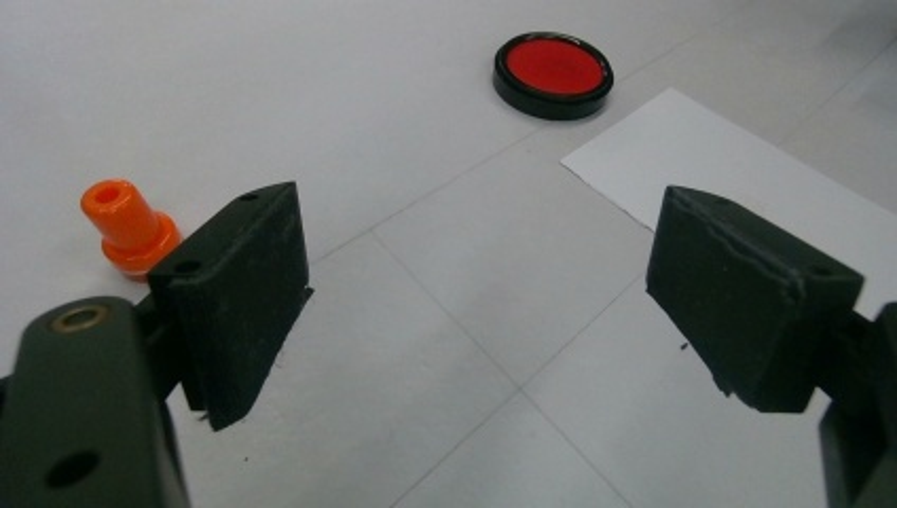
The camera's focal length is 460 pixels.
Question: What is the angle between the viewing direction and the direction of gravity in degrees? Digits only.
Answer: 35

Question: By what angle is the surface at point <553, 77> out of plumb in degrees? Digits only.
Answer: 89

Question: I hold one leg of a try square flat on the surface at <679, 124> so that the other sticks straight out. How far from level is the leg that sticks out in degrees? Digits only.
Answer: 90

